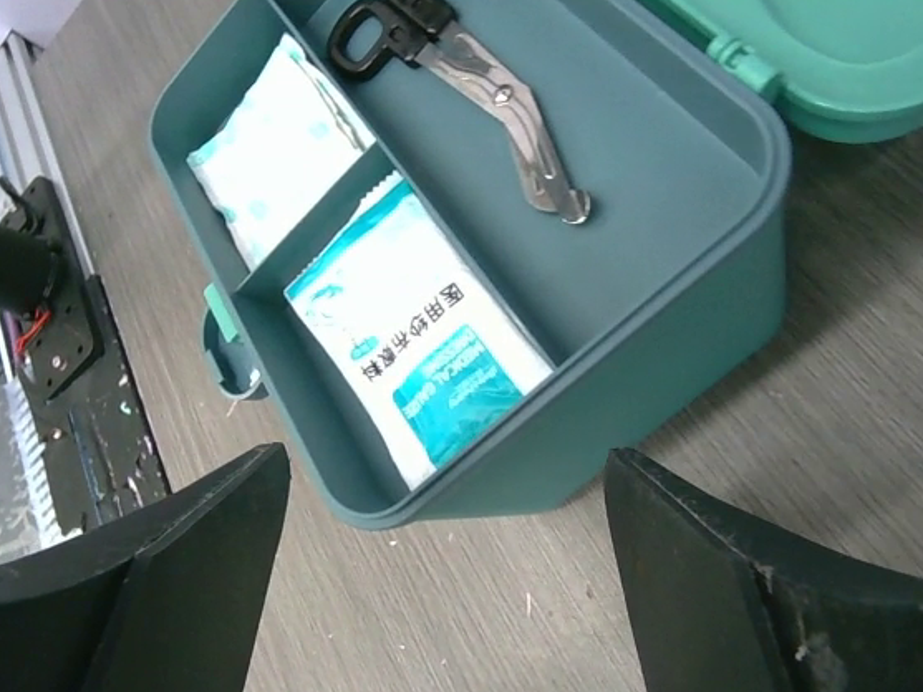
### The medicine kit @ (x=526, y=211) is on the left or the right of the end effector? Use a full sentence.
To grasp the medicine kit @ (x=526, y=211), the jaws have to slide right.

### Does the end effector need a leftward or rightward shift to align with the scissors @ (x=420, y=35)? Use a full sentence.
With the gripper as reference, the scissors @ (x=420, y=35) sits to the left.

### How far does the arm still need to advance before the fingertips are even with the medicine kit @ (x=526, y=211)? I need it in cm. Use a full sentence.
The medicine kit @ (x=526, y=211) lies ahead of the gripper tips, along the gripper axis, by 9 cm.

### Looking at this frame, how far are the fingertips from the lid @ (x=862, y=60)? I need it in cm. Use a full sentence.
The straight-line distance between the gripper tips and the lid @ (x=862, y=60) is 16 cm.

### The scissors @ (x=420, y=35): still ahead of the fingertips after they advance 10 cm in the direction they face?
yes

